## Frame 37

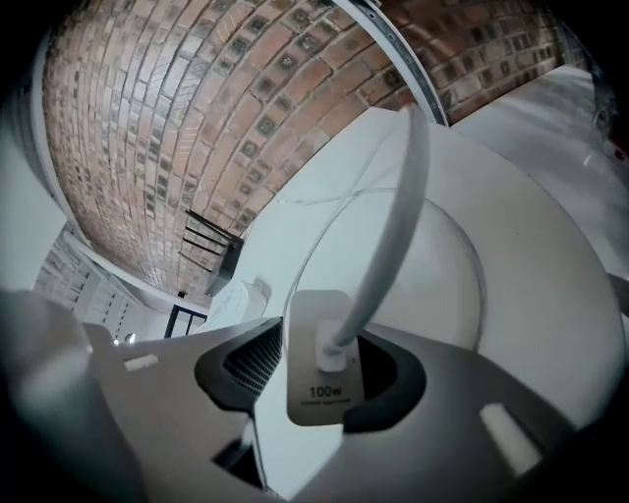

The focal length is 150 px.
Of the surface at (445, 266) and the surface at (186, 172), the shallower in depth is the surface at (445, 266).
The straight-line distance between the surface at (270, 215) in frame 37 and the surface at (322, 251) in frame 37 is twenty-eight centimetres.
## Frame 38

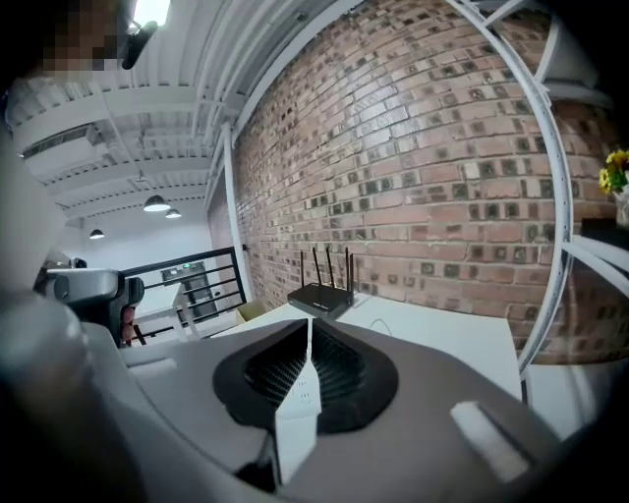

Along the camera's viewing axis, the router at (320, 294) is fifty-nine centimetres out.
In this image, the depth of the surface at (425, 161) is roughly thirty-six centimetres.
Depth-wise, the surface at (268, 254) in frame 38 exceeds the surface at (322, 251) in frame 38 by fifty-two centimetres.
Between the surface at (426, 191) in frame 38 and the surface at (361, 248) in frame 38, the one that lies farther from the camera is the surface at (361, 248) in frame 38.
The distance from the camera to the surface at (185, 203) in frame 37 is forty-seven centimetres.
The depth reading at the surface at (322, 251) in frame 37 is sixteen centimetres.
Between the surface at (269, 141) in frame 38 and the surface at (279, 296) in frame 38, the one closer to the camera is the surface at (269, 141) in frame 38.
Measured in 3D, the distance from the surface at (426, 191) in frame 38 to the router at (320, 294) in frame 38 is fifty-four centimetres.
